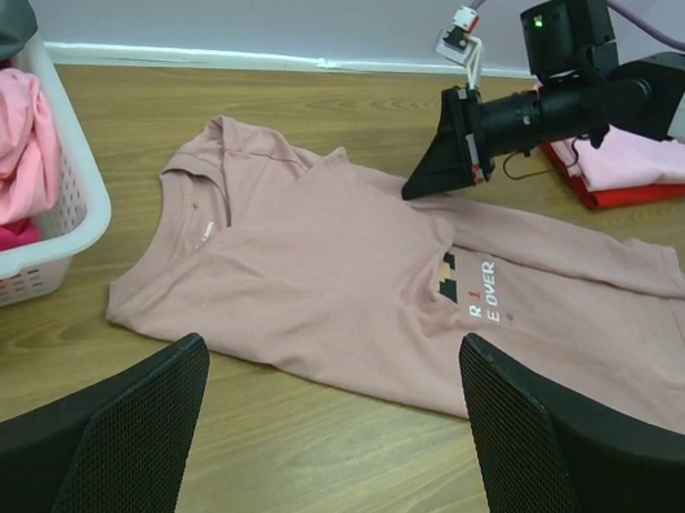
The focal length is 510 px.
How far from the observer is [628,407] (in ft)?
1.651

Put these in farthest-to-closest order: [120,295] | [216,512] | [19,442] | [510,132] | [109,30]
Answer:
[109,30] > [510,132] > [120,295] > [216,512] > [19,442]

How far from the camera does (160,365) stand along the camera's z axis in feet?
0.379

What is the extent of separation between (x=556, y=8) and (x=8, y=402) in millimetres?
538

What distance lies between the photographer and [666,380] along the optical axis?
0.537 meters

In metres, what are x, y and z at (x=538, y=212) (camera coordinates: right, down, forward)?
(0.250, -0.057, 0.642)

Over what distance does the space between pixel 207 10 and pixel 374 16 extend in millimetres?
218

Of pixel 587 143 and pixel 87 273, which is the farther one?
pixel 587 143

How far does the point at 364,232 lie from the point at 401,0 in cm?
34.7

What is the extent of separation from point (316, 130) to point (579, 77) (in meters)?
0.282

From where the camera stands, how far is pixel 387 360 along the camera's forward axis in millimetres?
442

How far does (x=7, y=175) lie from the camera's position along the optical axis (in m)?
0.340

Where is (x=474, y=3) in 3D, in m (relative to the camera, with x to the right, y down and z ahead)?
(0.172, -0.331, 0.669)

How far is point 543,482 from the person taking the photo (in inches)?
3.28

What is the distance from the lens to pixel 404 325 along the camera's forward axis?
1.547 feet

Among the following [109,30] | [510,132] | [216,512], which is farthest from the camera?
[109,30]

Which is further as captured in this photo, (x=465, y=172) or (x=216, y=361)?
(x=465, y=172)

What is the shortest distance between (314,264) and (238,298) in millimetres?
84

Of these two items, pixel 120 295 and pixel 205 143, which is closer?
pixel 120 295

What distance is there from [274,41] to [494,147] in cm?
32.5

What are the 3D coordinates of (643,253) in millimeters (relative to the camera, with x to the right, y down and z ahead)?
(399, -4, 659)

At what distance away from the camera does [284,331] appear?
426 millimetres

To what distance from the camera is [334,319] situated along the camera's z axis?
447 millimetres
